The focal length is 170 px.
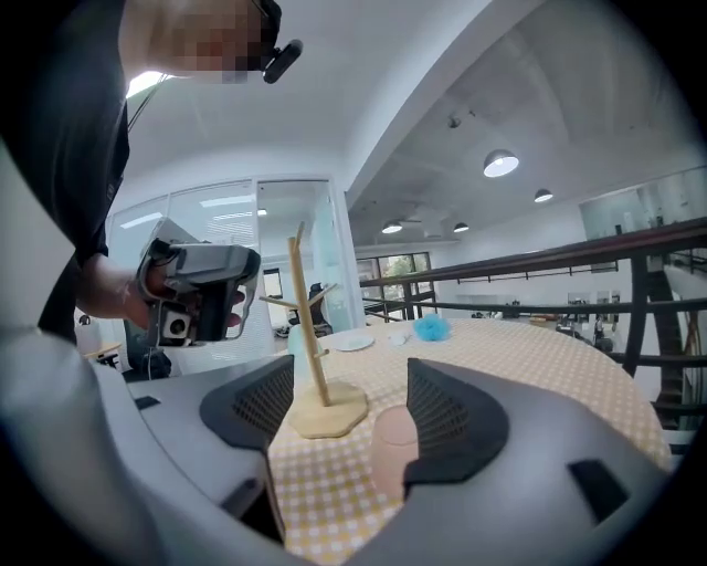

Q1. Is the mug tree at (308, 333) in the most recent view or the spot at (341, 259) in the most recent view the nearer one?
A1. The mug tree at (308, 333) in the most recent view is closer to the camera.

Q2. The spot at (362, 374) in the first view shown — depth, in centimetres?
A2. Approximately 39.8cm.

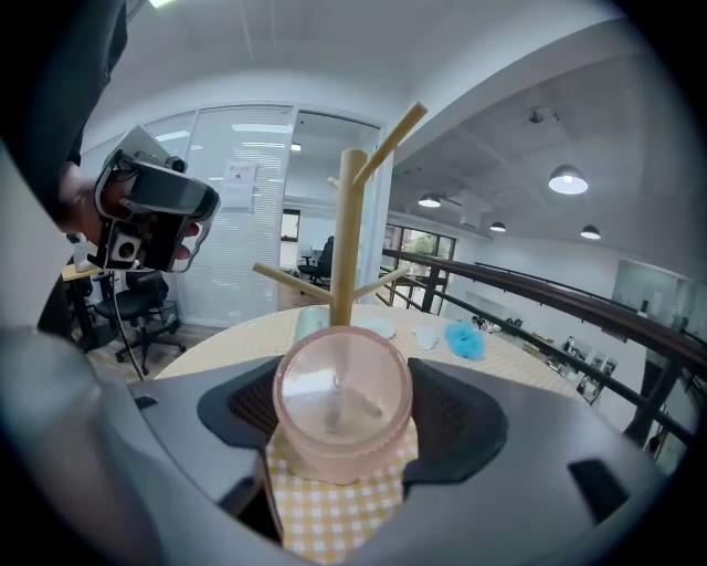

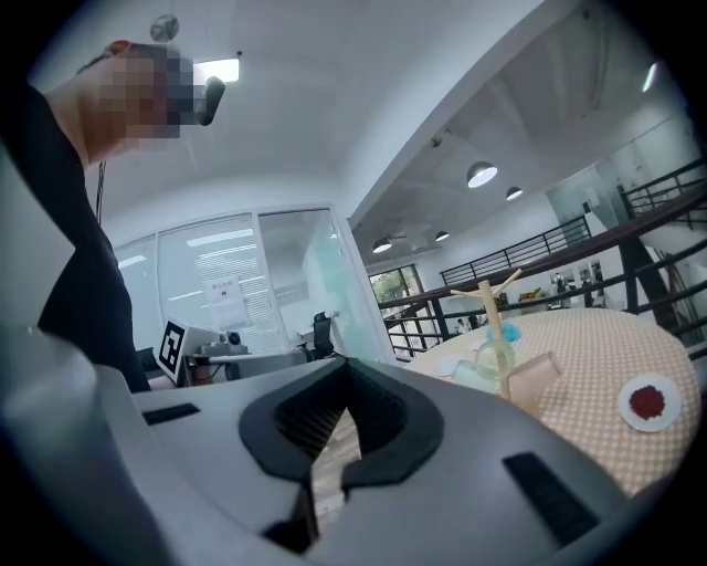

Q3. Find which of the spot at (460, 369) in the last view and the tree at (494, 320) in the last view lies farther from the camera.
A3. I think the spot at (460, 369) in the last view.

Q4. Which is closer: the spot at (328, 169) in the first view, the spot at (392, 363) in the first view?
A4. The nearer one is the spot at (392, 363) in the first view.

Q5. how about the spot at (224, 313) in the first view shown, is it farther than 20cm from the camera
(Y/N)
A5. N

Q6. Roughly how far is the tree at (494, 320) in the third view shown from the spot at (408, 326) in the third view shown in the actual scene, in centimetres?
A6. Roughly 655.3cm in a straight line.

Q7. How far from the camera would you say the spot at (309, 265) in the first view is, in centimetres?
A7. Estimated at 479.7cm.

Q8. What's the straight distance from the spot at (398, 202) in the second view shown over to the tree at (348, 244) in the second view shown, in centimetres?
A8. About 506.8cm, straight-line.

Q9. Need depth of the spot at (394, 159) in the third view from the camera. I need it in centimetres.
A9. About 125.9cm from the camera.

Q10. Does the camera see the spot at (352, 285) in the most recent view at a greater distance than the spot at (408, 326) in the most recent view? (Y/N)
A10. N

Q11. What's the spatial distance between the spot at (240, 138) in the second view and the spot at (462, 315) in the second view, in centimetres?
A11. 734.1cm

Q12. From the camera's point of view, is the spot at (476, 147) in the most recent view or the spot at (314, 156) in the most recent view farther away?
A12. That's the spot at (476, 147) in the most recent view.

